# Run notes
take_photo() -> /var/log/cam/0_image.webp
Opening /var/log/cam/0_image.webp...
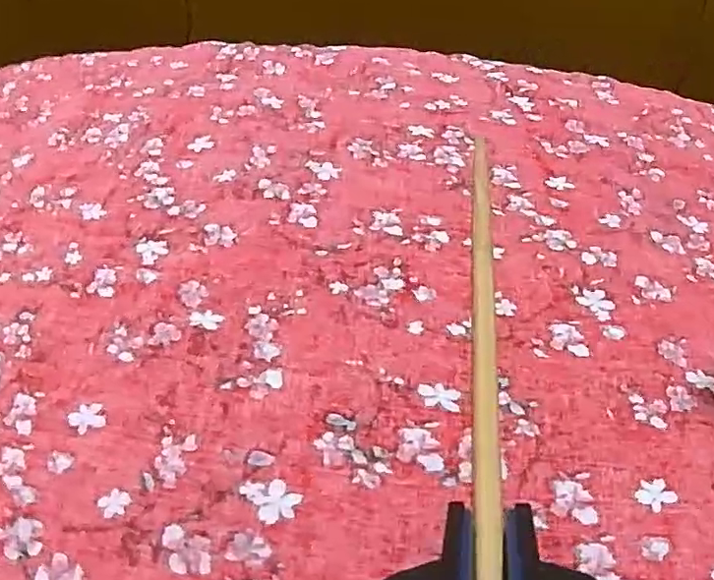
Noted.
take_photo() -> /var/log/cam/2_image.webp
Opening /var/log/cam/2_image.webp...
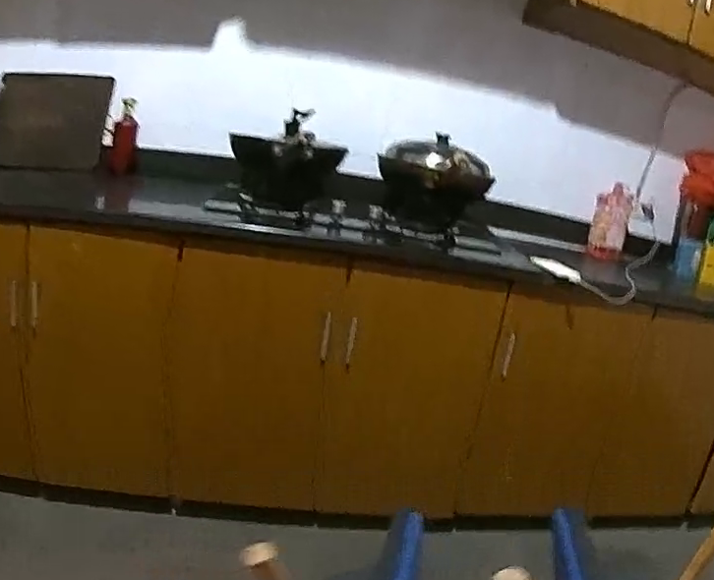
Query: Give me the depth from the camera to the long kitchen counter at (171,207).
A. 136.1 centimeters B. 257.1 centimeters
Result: A. 136.1 centimeters
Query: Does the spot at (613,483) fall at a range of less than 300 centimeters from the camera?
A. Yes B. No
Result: A. Yes
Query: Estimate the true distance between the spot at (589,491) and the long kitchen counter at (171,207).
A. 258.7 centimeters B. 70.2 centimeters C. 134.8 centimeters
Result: C. 134.8 centimeters
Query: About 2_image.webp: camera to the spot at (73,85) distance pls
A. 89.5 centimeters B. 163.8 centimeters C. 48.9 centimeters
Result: B. 163.8 centimeters
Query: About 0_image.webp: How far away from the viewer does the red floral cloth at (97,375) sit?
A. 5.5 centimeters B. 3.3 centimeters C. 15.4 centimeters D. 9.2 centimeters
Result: C. 15.4 centimeters
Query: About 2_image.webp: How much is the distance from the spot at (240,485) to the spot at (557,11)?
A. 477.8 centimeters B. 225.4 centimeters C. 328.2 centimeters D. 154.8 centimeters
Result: D. 154.8 centimeters
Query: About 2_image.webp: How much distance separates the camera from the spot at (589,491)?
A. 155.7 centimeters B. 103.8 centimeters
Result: A. 155.7 centimeters
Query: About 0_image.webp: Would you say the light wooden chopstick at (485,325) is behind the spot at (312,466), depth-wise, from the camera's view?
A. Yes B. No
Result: A. Yes
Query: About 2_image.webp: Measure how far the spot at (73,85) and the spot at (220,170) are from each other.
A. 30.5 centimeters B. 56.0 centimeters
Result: B. 56.0 centimeters
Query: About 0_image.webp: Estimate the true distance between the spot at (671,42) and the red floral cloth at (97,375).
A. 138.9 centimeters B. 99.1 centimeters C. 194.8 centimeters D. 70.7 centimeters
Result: A. 138.9 centimeters
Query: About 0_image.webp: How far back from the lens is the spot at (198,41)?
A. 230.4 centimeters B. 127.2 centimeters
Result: B. 127.2 centimeters
